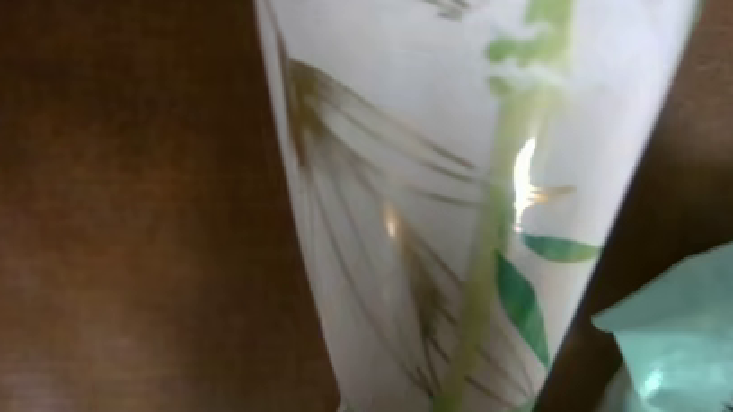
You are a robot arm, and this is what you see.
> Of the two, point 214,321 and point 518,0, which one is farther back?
Point 214,321.
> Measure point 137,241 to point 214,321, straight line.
2.8 cm.
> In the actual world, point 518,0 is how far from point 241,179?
8.0 cm.
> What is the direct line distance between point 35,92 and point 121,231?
4.0 cm.
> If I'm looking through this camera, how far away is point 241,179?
15.1 cm.
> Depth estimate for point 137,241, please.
15.7 cm.
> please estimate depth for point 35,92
15.4 cm.
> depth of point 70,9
14.9 cm.
